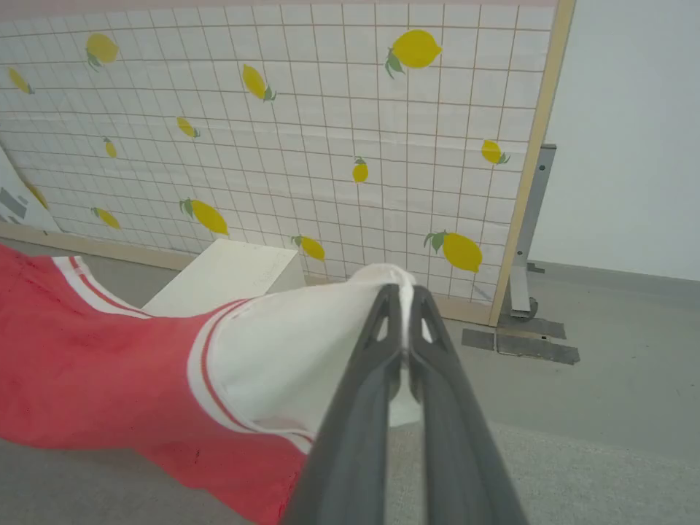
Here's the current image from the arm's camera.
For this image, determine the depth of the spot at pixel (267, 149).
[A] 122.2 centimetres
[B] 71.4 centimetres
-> B
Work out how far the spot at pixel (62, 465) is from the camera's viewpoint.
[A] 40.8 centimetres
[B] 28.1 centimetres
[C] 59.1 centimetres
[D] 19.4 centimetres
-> B
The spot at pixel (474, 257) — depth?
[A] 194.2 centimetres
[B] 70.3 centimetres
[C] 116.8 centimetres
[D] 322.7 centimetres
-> B
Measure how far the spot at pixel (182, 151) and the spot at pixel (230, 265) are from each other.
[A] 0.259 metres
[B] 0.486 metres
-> A
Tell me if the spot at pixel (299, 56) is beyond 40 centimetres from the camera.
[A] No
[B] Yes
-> B
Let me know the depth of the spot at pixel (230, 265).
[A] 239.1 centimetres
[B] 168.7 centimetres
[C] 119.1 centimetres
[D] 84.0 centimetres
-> D
